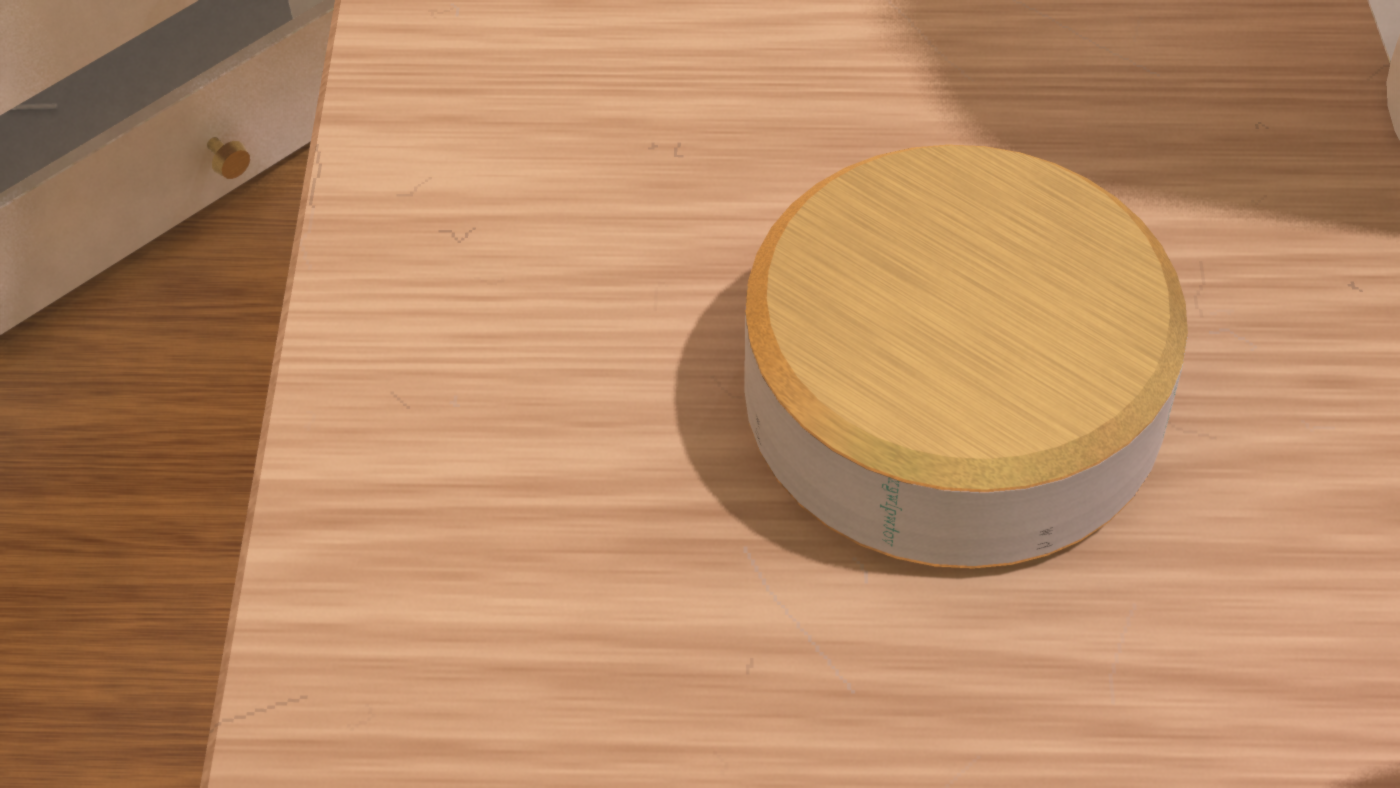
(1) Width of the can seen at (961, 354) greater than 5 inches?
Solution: No
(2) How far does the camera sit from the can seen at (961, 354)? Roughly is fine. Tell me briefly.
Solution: Estimated at 17 inches.
